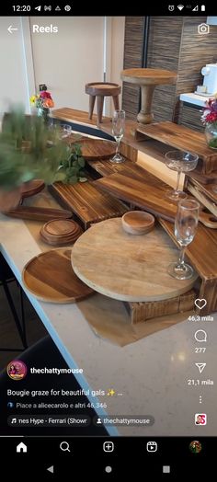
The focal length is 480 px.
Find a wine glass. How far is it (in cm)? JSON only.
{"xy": [185, 236], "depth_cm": 122.1}
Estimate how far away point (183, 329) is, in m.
1.198
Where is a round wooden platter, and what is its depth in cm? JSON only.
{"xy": [128, 263], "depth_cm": 128.3}
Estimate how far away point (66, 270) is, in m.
1.355
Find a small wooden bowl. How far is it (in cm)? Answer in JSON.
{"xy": [138, 222], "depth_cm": 140.5}
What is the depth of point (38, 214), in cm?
161.4
